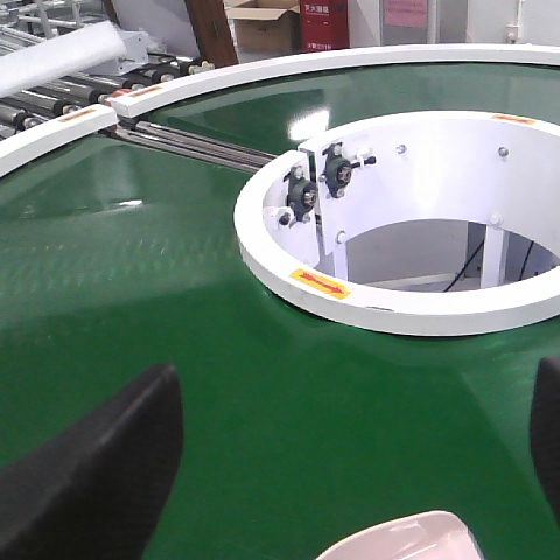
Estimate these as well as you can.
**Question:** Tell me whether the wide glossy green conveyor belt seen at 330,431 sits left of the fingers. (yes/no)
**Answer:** yes

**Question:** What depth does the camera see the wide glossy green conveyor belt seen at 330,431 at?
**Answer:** The wide glossy green conveyor belt seen at 330,431 is at a depth of 54.7 cm.

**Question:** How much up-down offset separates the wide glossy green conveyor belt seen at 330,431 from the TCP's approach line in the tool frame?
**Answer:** In the end effector frame, the vertical misalignment between the approach axis and the wide glossy green conveyor belt seen at 330,431 is 28.5 cm down.

